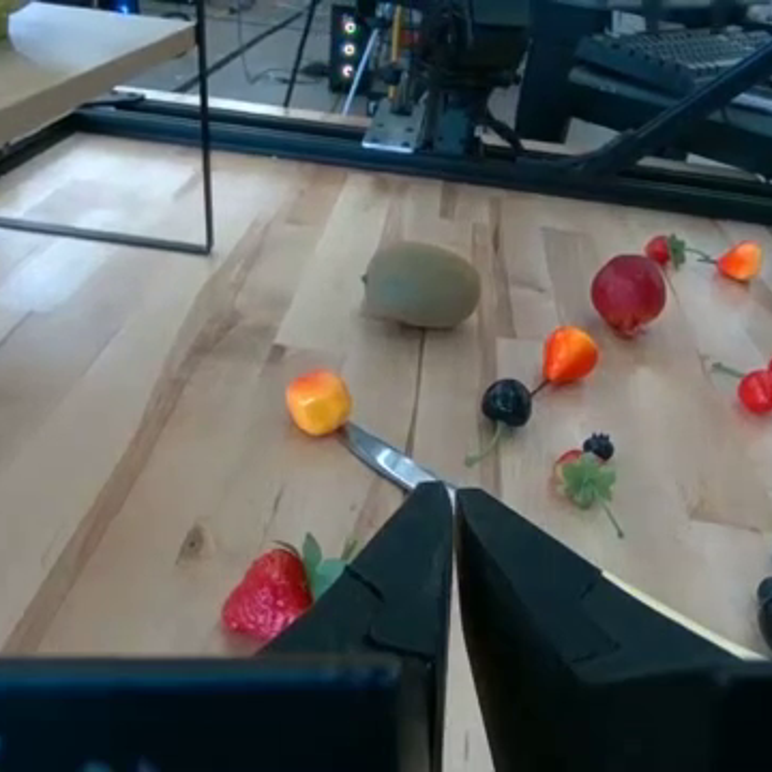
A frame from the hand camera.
**Can I get the width of the kiwi? Reply in plain English.**
About 0.070m.

**How far is the kiwi from me, looking through this camera? Reply in plain English.**
Depth: 0.414m.

